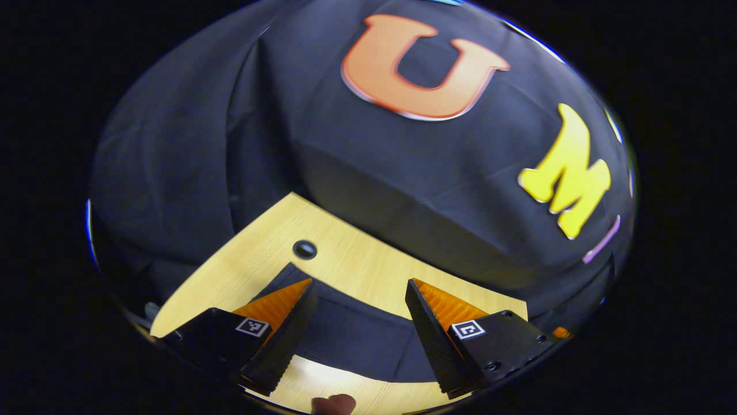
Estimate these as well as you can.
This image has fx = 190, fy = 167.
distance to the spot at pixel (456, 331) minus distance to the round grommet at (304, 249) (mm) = -310
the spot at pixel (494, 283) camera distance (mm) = 504
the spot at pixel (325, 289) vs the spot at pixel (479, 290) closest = spot at pixel (325, 289)
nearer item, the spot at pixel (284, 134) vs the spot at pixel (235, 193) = spot at pixel (284, 134)
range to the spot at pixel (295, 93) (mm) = 314
